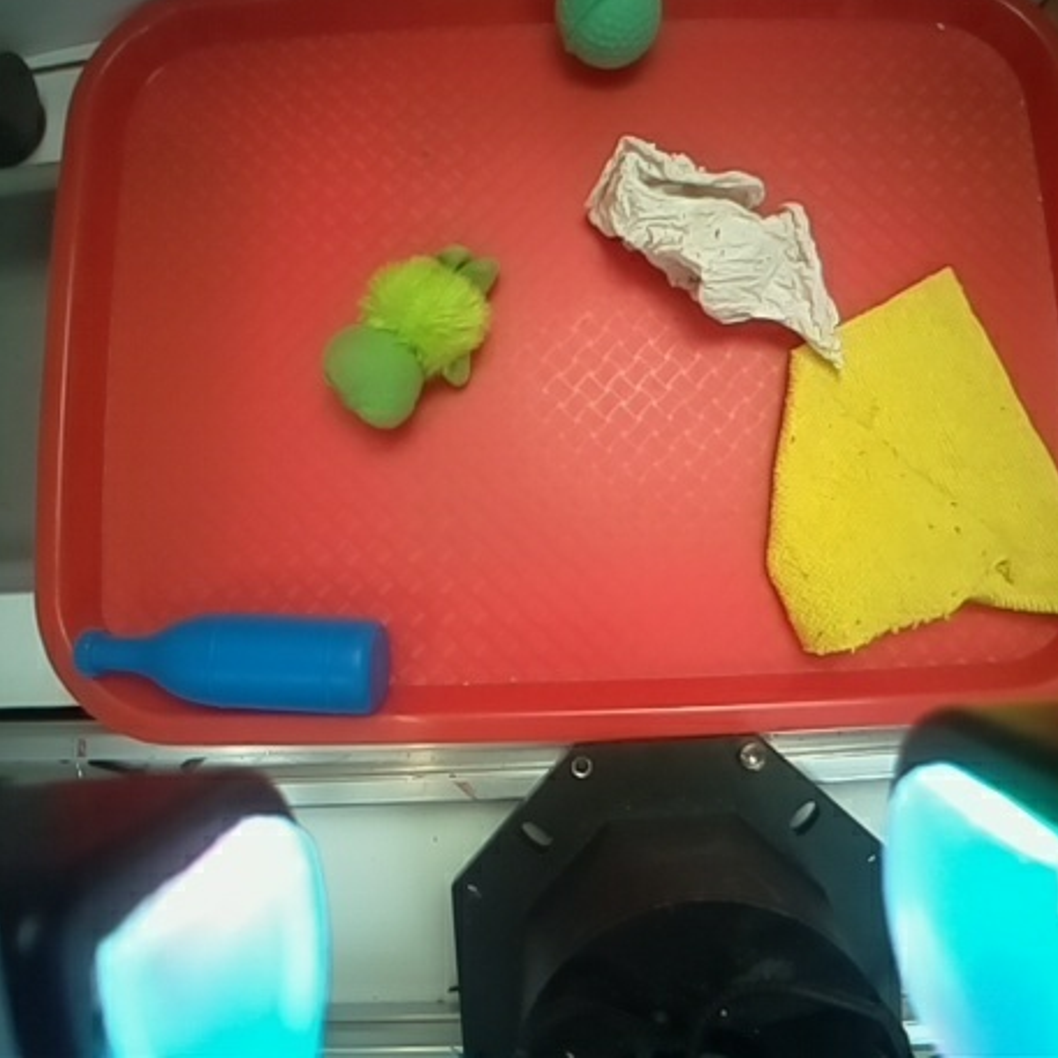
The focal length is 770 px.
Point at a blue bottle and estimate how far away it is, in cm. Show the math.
Position in the image: (244, 663)
Endpoints: (230, 709), (234, 614)
Size in pixels = √((234 - 230)² + (709 - 614)²) = 95 px
Real size ≈ 3.3 cm
Distance = focal length · real size / size in pixels = 770 · 3.3 / 95 = 26.7 cm
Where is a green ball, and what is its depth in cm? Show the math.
Position in the image: (607, 8)
Endpoints: (556, 11), (660, 11)
Size in pixels = 660 - 556 = 104 px
Real size ≈ 4.1 cm
Distance = focal length · real size / size in pixels = 770 · 4.1 / 104 = 30.4 cm
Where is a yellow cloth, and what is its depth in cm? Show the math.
Position in the image: (927, 480)
Endpoints: (797, 632), (1045, 449)
Size in pixels = √((1045 - 797)² + (632 - 449)²) = 308 px
Real size ≈ 11.9 cm
Distance = focal length · real size / size in pixels = 770 · 11.9 / 308 = 29.8 cm
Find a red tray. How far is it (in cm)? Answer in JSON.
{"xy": [234, 86], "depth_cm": 31.0}
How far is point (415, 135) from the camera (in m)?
0.306
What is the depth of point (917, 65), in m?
0.308
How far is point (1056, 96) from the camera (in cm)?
29.2
